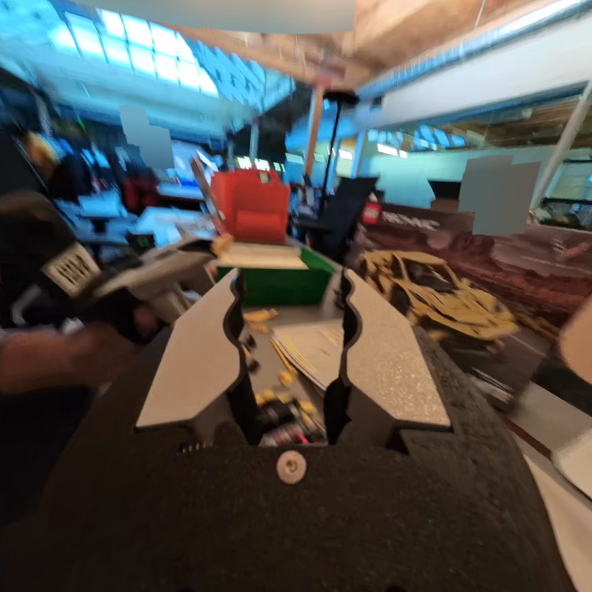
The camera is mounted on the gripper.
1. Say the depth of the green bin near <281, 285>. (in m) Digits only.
0.557
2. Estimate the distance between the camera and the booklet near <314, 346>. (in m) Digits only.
0.451
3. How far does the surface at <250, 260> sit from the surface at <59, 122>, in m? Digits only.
6.368
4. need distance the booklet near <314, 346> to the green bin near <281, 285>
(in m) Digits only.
0.169
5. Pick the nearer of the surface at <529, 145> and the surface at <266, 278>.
surface at <266, 278>
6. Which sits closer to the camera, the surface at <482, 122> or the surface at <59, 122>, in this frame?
surface at <482, 122>
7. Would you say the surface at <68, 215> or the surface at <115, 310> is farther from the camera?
surface at <68, 215>
